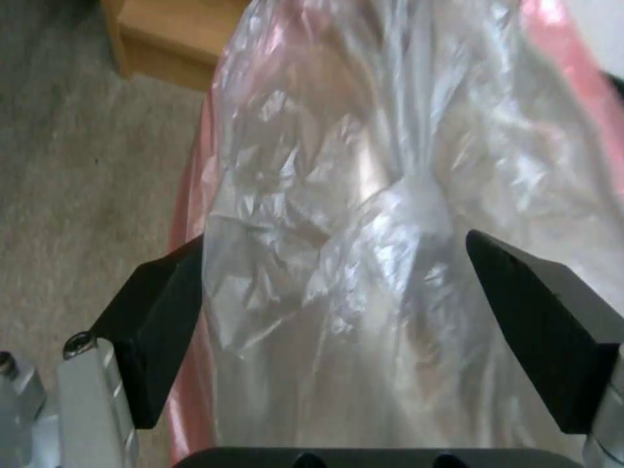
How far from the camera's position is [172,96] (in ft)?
1.50

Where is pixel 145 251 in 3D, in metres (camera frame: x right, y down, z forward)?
(-0.196, 0.015, 0.374)

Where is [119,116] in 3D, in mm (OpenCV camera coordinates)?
(-260, -120, 426)

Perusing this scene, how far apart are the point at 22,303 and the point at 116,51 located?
26.4 centimetres

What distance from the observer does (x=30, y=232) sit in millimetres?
350

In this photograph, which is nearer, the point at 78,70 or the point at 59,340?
the point at 59,340

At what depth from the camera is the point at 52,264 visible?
0.34 m

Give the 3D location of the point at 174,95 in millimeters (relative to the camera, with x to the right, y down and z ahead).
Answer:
(-199, -152, 458)

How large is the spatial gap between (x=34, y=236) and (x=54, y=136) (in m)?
0.11

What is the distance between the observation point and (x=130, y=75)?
450mm

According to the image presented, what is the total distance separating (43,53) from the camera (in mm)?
430

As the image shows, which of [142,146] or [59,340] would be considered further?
[142,146]

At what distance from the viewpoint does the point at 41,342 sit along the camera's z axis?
31.8 centimetres

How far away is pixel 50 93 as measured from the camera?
1.355 feet

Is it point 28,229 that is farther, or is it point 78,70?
point 78,70

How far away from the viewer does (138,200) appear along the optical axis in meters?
0.39

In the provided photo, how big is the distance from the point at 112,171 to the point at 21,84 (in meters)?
0.15

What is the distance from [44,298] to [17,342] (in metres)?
0.04

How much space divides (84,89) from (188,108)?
13.5cm

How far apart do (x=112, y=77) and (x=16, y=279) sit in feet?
0.77

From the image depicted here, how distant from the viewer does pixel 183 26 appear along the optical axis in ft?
1.43
